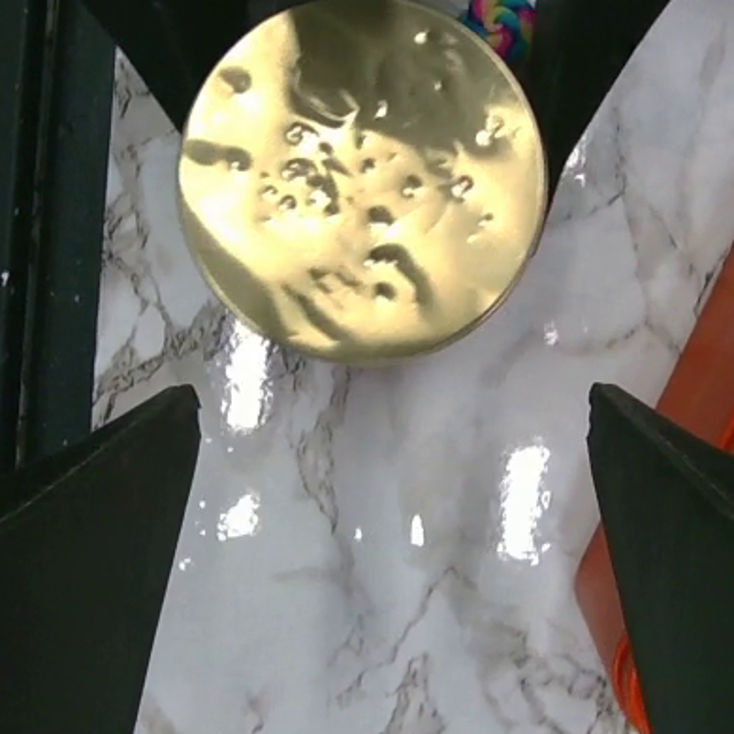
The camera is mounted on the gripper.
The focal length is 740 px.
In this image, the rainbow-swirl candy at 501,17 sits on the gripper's right.
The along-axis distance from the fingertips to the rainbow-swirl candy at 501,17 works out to 13 centimeters.
